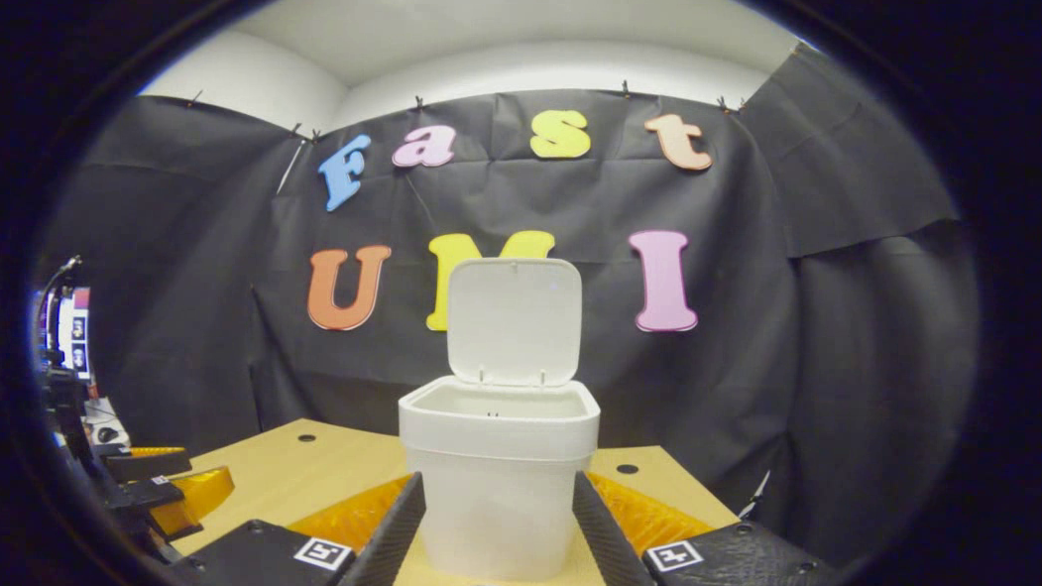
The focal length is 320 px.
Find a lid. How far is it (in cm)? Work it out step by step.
Position in the image: (513, 293)
Edge pixels: (448, 319), (580, 323)
Span in pixels = √((580 − 448)² + (323 − 319)²) = 132 px
Physical span ≈ 18.9 cm
Depth = focal length × physical span / span in pixels = 320 × 18.9 / 132 = 45.8 cm
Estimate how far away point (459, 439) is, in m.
0.276
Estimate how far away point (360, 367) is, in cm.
88.1
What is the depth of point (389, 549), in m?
0.086
